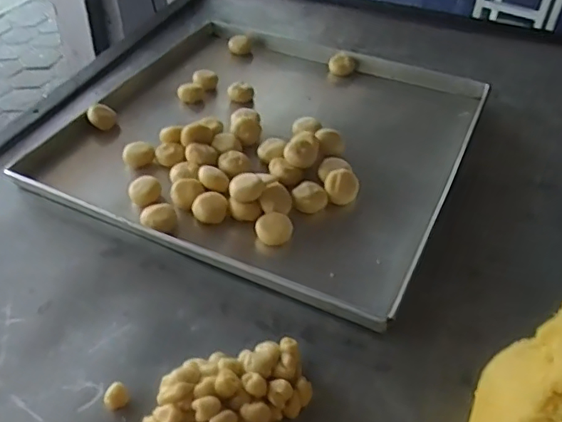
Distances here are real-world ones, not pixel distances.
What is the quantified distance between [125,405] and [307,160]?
0.365m

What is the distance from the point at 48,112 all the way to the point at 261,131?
33.1cm

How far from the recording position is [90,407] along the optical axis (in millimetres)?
469

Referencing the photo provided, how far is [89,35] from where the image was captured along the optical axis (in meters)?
1.708

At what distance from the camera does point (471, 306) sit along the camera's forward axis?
1.863 ft

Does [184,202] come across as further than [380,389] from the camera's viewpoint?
Yes

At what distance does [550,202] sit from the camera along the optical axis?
0.672m

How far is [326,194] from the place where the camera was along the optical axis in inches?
25.99

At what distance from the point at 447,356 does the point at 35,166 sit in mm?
548

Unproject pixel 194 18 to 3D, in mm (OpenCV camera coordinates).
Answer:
(-172, -384, 1067)

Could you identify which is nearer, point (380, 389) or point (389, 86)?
point (380, 389)

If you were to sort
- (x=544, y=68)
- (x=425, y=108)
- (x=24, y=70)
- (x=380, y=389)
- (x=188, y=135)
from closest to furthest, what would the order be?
(x=380, y=389) < (x=188, y=135) < (x=425, y=108) < (x=544, y=68) < (x=24, y=70)

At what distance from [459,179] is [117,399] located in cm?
46.1

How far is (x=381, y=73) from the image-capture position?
902mm

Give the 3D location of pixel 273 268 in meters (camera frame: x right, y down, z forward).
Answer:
(-0.009, 0.064, 0.603)

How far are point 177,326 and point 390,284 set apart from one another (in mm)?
223

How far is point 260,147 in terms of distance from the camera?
0.718 metres

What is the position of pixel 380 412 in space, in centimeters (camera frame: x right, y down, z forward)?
(8.7, 17.7, 48.2)

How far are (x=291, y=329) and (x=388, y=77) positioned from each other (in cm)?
51.9

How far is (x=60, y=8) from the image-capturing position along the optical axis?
1.711 metres

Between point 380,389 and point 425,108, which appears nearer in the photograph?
point 380,389

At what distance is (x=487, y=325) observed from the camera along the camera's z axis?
0.552 meters

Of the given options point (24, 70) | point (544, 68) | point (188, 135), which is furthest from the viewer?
point (24, 70)
